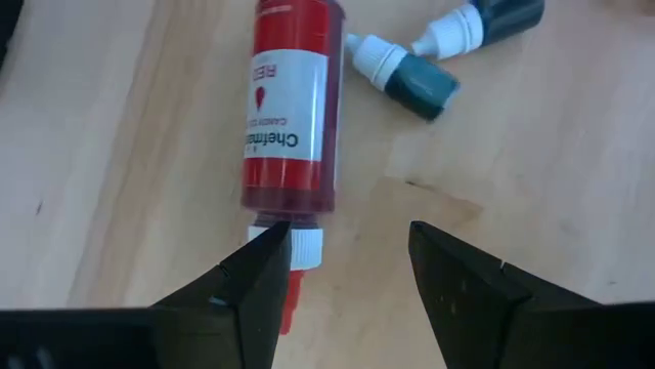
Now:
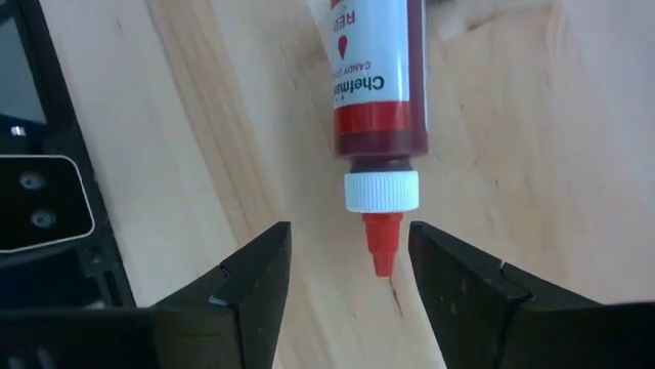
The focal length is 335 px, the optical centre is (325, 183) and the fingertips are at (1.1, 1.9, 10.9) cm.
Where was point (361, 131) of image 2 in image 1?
[269, 186]
